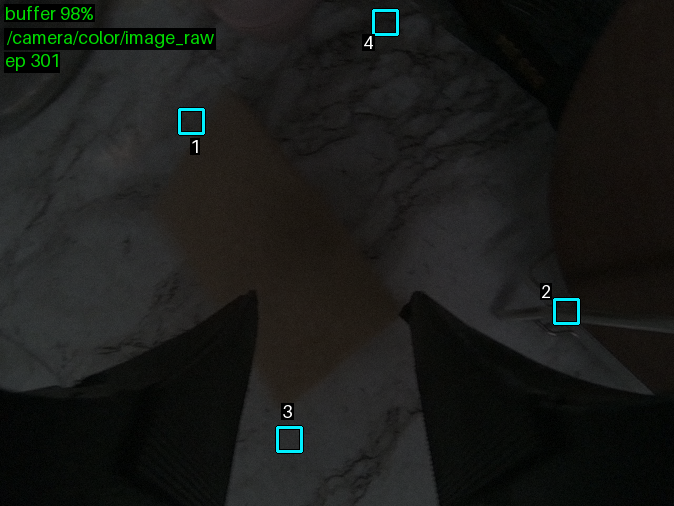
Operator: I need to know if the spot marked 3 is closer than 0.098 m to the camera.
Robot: no
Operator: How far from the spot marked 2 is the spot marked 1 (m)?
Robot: 0.249
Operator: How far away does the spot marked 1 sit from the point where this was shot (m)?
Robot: 0.277
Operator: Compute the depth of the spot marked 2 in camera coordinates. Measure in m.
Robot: 0.172
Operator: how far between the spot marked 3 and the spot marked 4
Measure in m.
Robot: 0.256
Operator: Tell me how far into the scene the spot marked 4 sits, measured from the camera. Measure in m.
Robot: 0.257
